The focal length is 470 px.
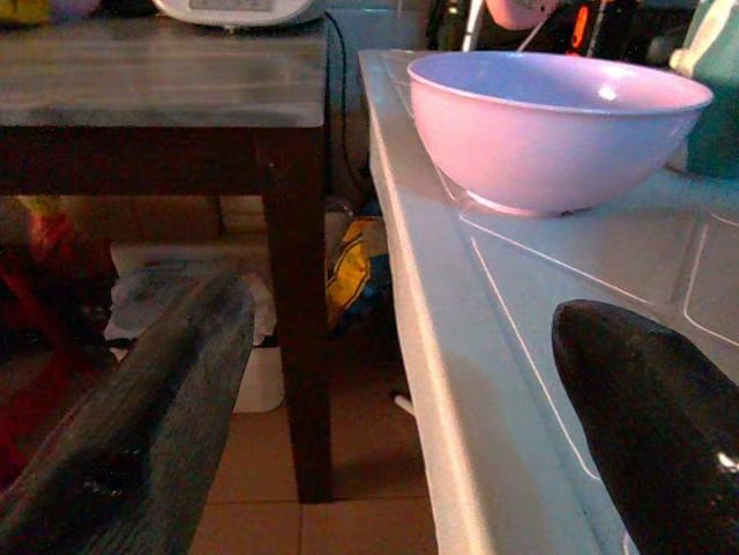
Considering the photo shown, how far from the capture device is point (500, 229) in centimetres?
22.3

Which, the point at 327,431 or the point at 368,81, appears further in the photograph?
the point at 327,431

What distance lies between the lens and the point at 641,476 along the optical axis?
71 mm

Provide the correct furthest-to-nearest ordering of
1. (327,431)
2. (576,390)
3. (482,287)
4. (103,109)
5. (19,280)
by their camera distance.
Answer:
(19,280)
(327,431)
(103,109)
(482,287)
(576,390)

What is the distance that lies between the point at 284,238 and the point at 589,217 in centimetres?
31.2

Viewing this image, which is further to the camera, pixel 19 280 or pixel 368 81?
pixel 19 280

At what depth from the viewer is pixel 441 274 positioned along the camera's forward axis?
193mm

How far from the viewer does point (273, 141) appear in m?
0.41

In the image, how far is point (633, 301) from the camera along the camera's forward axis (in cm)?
18.1

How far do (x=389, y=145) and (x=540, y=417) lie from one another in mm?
236

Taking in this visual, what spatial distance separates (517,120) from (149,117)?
0.32 meters

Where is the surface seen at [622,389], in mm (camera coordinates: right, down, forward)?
(41, 18, 77)

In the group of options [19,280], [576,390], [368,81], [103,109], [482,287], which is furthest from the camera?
[19,280]

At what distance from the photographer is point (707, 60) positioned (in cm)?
27.7

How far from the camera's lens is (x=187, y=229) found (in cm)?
96.5

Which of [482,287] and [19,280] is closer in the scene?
[482,287]

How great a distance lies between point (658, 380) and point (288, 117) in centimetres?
37.6

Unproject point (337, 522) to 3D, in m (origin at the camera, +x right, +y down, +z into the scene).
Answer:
(-0.058, 0.423, 0.809)

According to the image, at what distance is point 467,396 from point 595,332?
6.2 centimetres

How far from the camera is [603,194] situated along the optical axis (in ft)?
0.71

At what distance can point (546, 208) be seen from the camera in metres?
0.23

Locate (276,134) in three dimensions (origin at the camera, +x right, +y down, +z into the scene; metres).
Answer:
(-0.082, -0.123, 0.405)

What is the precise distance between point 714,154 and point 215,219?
2.831ft
